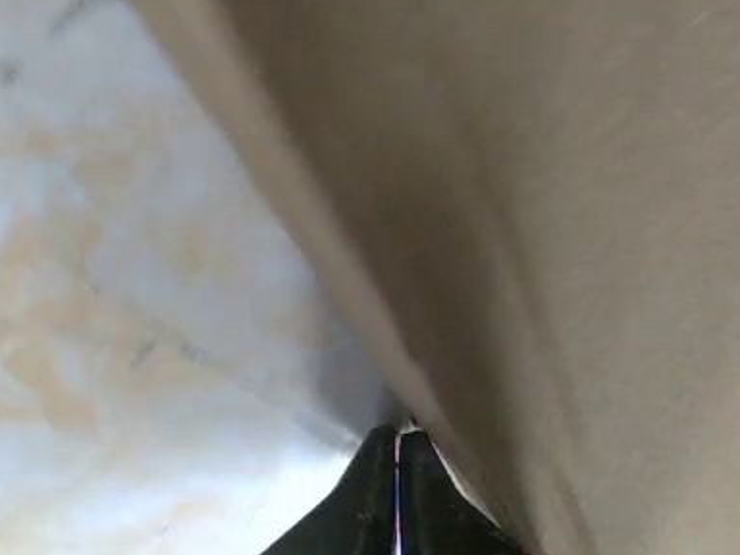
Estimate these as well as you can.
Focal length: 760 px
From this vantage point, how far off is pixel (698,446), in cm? About 17.1 cm from the camera.
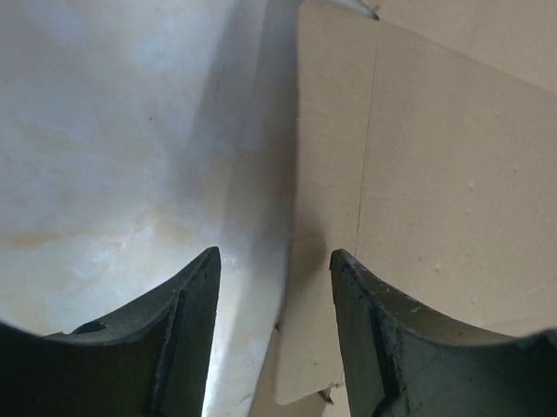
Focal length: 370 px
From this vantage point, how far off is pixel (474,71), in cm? About 21.3 cm from the camera.
